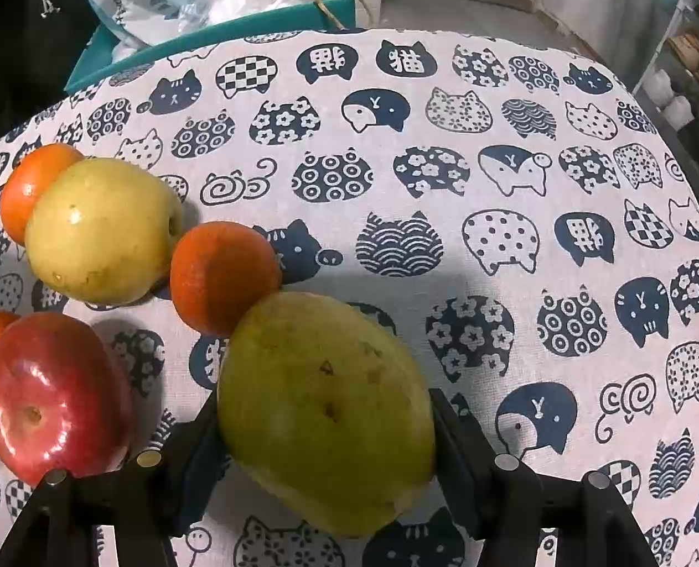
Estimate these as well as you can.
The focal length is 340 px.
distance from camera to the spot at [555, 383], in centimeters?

12.6

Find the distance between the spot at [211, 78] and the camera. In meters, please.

0.185

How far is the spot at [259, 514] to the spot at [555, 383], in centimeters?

13.5

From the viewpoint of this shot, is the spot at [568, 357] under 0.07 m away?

no

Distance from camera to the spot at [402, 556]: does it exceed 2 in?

yes

